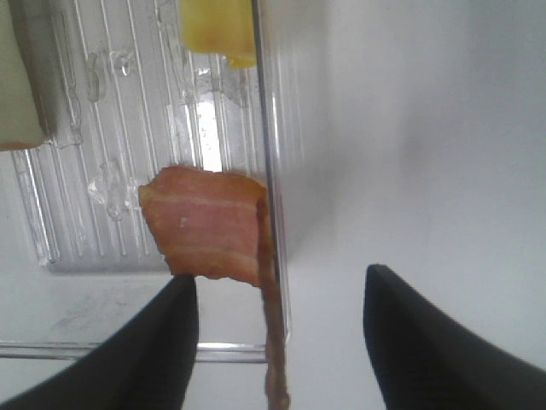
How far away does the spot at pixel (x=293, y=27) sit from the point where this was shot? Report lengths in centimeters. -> 16.4 centimeters
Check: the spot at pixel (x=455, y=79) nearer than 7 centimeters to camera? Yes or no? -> no
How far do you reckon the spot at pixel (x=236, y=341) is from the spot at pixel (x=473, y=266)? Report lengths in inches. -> 4.4 inches
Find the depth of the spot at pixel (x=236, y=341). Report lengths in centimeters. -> 20.4 centimeters
